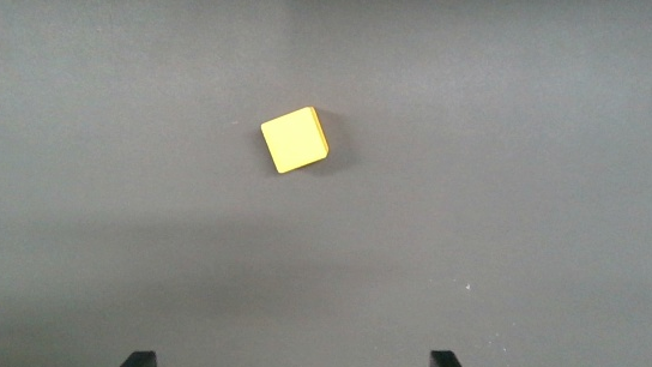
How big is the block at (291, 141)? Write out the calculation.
Actual size ≈ 5.2 cm
Edge pixels: (270, 149), (321, 130)
Apparent size = √((321 - 270)² + (149 - 130)²) = 54 px
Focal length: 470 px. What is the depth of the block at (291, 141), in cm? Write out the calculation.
Depth = focal length × actual size / apparent size = 470 × 5.2 / 54 = 45.3 cm
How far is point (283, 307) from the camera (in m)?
0.532
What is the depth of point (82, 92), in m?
0.500
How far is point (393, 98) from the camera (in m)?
0.476
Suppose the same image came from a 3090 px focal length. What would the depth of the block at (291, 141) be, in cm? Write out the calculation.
Depth = focal length × actual size / apparent size = 3090 × 5.2 / 54 = 297.6 cm
